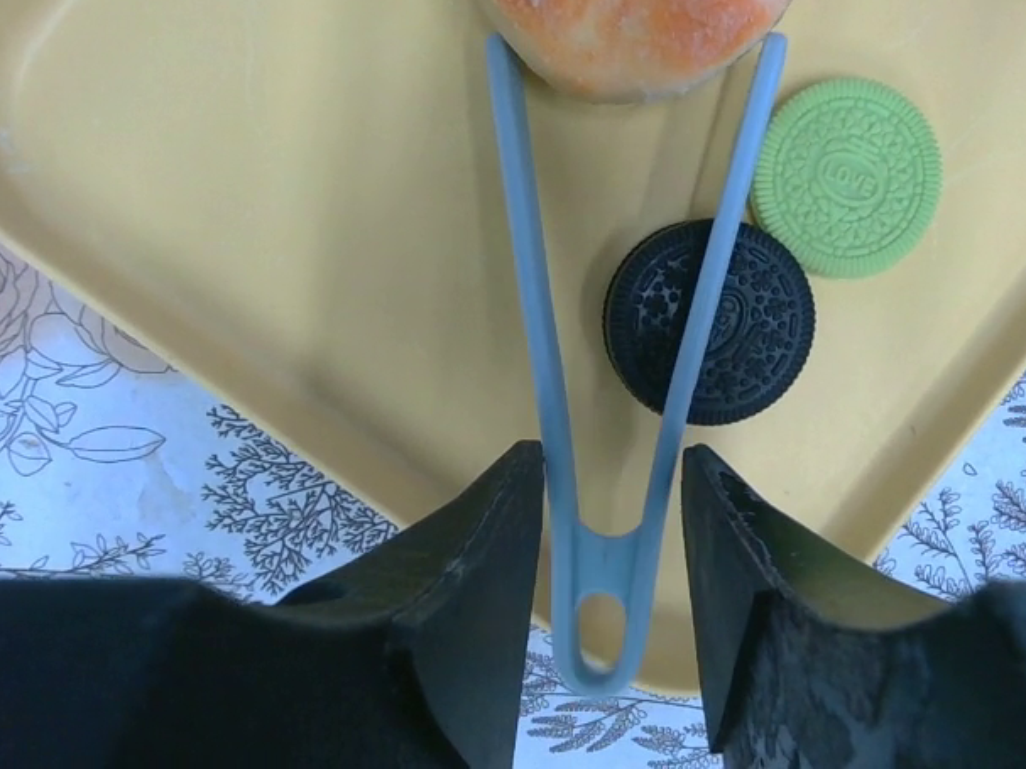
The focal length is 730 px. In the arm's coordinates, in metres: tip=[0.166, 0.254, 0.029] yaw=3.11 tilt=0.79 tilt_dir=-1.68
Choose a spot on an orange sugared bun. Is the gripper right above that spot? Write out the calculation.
Orange sugared bun: at (626, 26)
Going straight down, the gripper lands at: (604, 441)
Gap right in the picture ≈ 0.002 m
Gap up in the picture ≈ 0.079 m
Picture right, in the arm's axes = (cos(yaw), sin(yaw)) = (cos(3.11), sin(3.11)) = (-1.000, 0.032)
Picture up, in the arm's axes = (-sin(yaw), cos(yaw)) = (-0.032, -1.000)
Move = gap right · picture right + gap up · picture up = 0.002 · (-1.000, 0.032) + 0.079 · (-0.032, -1.000) = (-0.005, -0.079) m
Goal = tip + move = (0.166, 0.254) + (-0.005, -0.079) = (0.161, 0.175) m
Length of the move = √((-0.005)² + (-0.079)²) = 0.079 m
Lined up (within 0.02 m)? 0.079 ≥ 0.02, so no
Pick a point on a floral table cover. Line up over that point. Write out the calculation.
Floral table cover: at (78, 469)
Going straight down, the gripper lands at: (604, 441)
Gap right in the picture ≈ -0.120 m
Gap up in the picture ≈ -0.005 m
Picture right, in the arm's axes = (cos(yaw), sin(yaw)) = (cos(3.11), sin(3.11)) = (-1.000, 0.032)
Picture up, in the arm's axes = (-sin(yaw), cos(yaw)) = (-0.032, -1.000)
Move = gap right · picture right + gap up · picture up = -0.120 · (-1.000, 0.032) + (-0.005) · (-0.032, -1.000) = (0.120, 0.001) m
Goal = tip + move = (0.166, 0.254) + (0.120, 0.001) = (0.286, 0.255) m
Length of the move = √(0.120² + 0.001²) = 0.120 m
Lined up before the move (within 0.02 m)? 0.120 ≥ 0.02, so no
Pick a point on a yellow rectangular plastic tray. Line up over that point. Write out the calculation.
Yellow rectangular plastic tray: at (212, 130)
Going straight down, the gripper lands at: (604, 441)
Gap right in the picture ≈ -0.085 m
Gap up in the picture ≈ 0.069 m
Picture right, in the arm's axes = (cos(yaw), sin(yaw)) = (cos(3.11), sin(3.11)) = (-1.000, 0.032)
Picture up, in the arm's axes = (-sin(yaw), cos(yaw)) = (-0.032, -1.000)
Move = gap right · picture right + gap up · picture up = -0.085 · (-1.000, 0.032) + 0.069 · (-0.032, -1.000) = (0.083, -0.072) m
Goal = tip + move = (0.166, 0.254) + (0.083, -0.072) = (0.249, 0.182) m
Length of the move = √(0.083² + (-0.072)²) = 0.110 m
Lined up before the move (within 0.02 m)? 0.110 ≥ 0.02, so no
